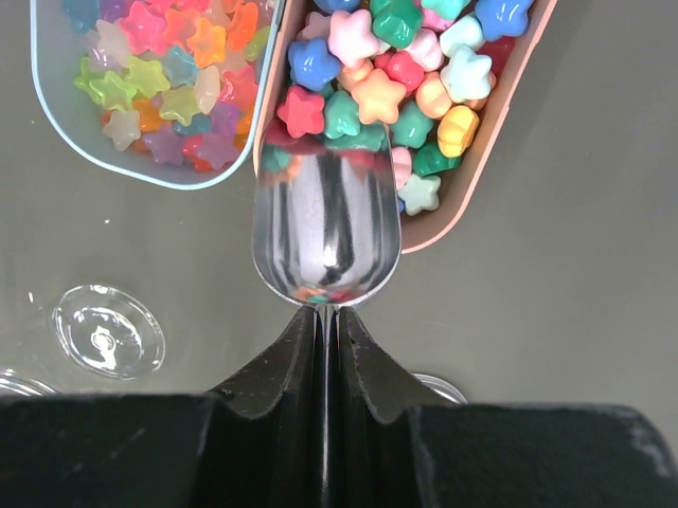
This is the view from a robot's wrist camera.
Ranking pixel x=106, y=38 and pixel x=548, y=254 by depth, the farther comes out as pixel x=548, y=254.
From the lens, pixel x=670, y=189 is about 222 mm away.
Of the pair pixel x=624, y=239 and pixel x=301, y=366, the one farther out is pixel x=624, y=239.
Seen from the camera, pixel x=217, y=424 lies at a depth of 39 mm.
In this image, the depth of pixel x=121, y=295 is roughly 277 mm.
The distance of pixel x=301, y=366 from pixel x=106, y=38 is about 192 mm.
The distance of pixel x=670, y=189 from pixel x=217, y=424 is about 270 mm.
